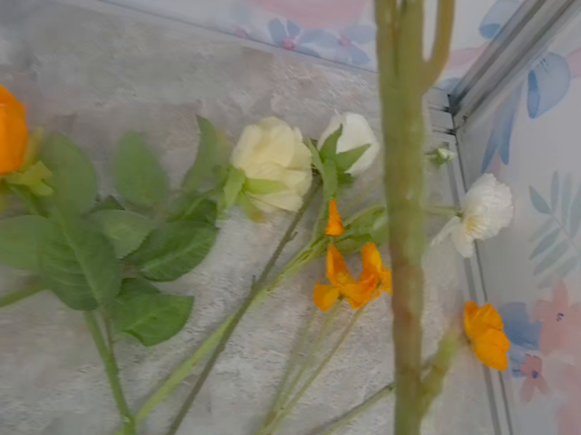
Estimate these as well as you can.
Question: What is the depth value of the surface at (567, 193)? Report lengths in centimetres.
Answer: 38 cm

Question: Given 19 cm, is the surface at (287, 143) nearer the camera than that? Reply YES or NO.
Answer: NO

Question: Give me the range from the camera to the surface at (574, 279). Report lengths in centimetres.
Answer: 37 cm

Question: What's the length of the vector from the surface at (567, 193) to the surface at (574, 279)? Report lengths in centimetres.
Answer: 7 cm

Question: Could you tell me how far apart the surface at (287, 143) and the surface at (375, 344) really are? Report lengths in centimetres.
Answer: 17 cm

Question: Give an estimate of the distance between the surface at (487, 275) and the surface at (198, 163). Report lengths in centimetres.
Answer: 30 cm

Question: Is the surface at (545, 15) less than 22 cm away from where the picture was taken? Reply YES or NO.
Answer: NO

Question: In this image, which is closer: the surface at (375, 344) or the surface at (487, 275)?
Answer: the surface at (375, 344)

